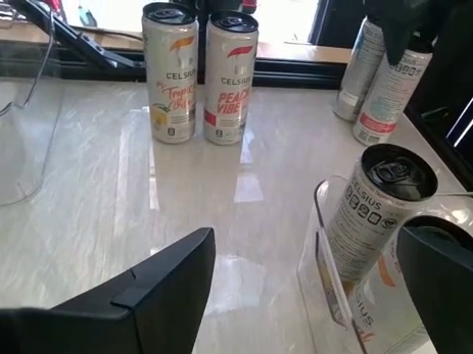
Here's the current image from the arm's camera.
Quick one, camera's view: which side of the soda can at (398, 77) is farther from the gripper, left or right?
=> right
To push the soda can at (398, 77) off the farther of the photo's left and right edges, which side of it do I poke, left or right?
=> right
